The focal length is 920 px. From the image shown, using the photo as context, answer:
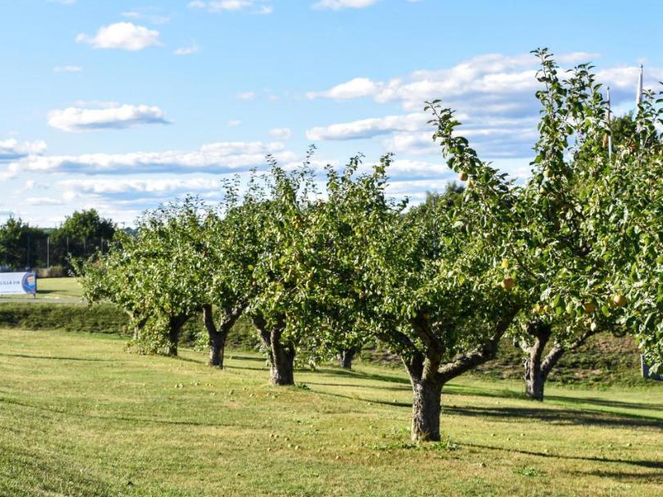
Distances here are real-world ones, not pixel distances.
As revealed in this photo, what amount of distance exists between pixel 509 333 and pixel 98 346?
24911 millimetres

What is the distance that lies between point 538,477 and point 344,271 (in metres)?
6.02

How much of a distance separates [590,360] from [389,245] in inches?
1234

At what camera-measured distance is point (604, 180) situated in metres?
9.68

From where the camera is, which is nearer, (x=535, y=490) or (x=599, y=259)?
(x=599, y=259)

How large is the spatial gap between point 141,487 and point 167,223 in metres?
30.7

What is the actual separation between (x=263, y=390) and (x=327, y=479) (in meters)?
13.0

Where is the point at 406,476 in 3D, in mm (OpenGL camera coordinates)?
(1418, -4323, -17303)

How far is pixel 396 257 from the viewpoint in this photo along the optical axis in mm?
19779

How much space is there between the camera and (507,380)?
46267 mm

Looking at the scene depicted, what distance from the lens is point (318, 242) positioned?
68.5ft

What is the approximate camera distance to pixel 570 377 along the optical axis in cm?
4652

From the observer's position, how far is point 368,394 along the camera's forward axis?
3310cm

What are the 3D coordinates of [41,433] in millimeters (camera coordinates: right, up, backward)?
(-5800, -3715, -18864)

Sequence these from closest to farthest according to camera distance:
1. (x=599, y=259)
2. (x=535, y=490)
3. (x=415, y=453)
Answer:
(x=599, y=259) → (x=535, y=490) → (x=415, y=453)

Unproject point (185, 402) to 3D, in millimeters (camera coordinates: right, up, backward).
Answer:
(-4089, -4313, -26043)

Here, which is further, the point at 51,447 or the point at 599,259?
the point at 51,447

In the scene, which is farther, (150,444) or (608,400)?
(608,400)

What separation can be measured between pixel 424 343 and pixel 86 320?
135 feet

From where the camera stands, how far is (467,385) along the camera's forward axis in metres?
41.9

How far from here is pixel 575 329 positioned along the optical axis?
24.8 metres

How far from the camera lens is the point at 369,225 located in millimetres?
21040

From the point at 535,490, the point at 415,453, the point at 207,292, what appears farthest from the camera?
the point at 207,292
